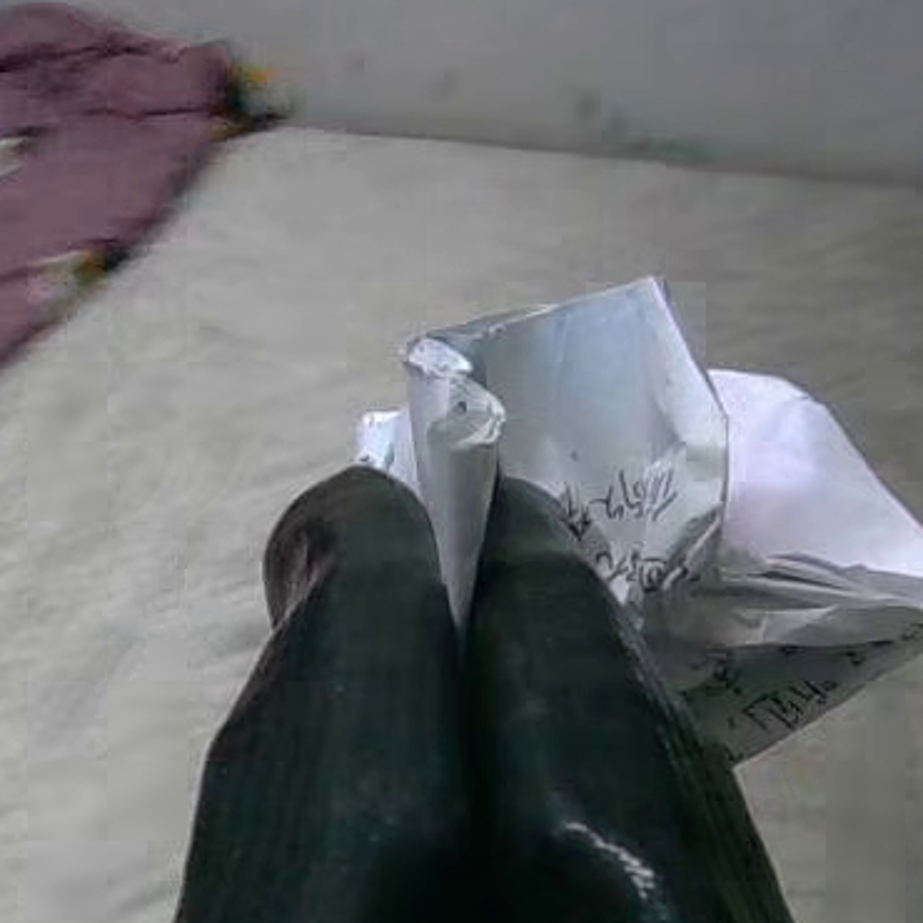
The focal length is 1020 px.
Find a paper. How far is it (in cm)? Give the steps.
Position in the image: (777, 579)
Edges: (414, 340), (863, 685)
Size in pixels = sqrt((863 - 414)^2 + (685 - 340)^2) = 566 px
Real size ≈ 6.1 cm
Depth = focal length * real size / size in pixels = 1020 * 6.1 / 566 = 11.0 cm
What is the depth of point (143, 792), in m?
0.523
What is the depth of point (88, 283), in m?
0.962
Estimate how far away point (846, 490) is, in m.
0.112
